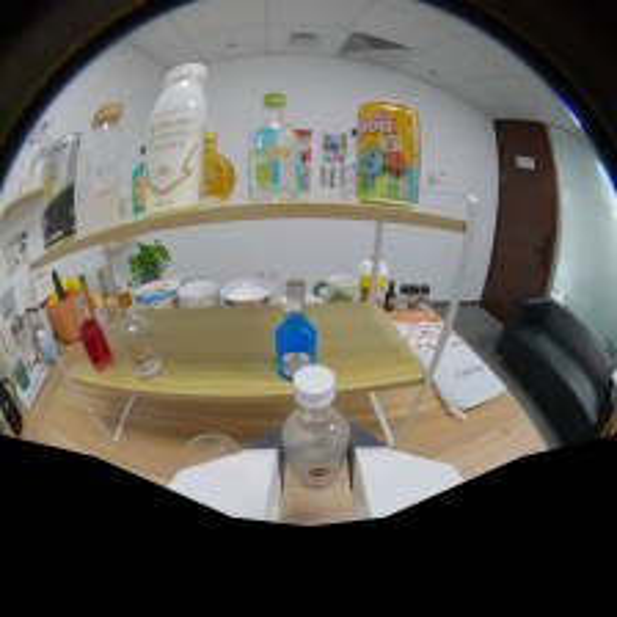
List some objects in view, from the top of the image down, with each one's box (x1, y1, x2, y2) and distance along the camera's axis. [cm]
1. clear bottle with green cap: [248, 94, 297, 201]; 14.0 cm
2. yellow tin can: [358, 102, 421, 207]; 14.4 cm
3. amber glass bottle: [204, 132, 237, 201]; 23.1 cm
4. two-tier wooden shelf: [30, 201, 474, 441]; 27.7 cm
5. green potted plant: [127, 240, 171, 286]; 117.9 cm
6. blue liquid bottle: [275, 278, 317, 380]; 21.4 cm
7. white bowl: [220, 278, 275, 306]; 65.6 cm
8. white bowl: [135, 278, 179, 308]; 56.2 cm
9. white bowl: [176, 281, 218, 308]; 61.1 cm
10. empty clear glass bottle: [118, 292, 163, 377]; 19.8 cm

